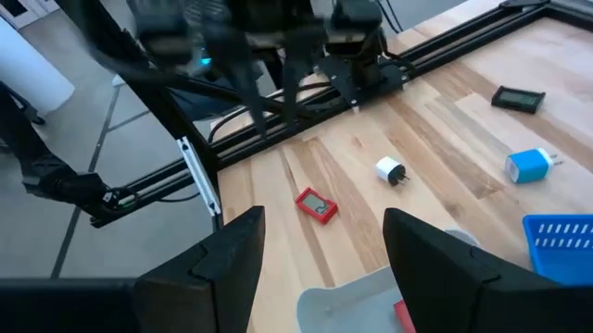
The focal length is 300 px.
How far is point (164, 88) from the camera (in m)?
0.490
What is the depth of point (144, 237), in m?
1.956
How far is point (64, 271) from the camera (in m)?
1.998
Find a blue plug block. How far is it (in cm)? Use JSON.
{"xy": [530, 163], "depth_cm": 37.7}
